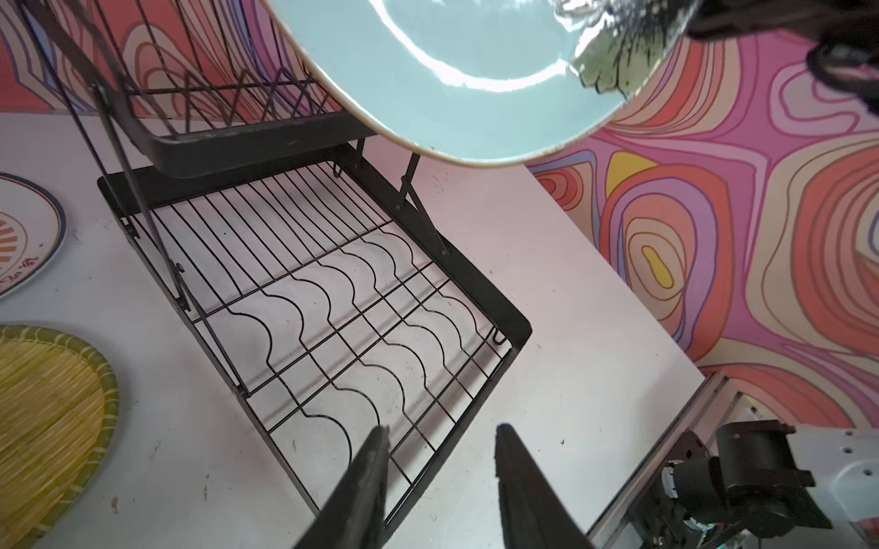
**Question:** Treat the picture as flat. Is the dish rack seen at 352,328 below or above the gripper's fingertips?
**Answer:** Above.

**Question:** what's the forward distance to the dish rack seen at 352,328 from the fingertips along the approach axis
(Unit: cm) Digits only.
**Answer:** 23.1

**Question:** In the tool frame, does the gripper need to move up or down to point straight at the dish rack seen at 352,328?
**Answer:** down

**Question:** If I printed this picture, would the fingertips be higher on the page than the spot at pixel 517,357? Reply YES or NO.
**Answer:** NO.

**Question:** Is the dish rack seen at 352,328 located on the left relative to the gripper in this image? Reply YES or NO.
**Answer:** YES.

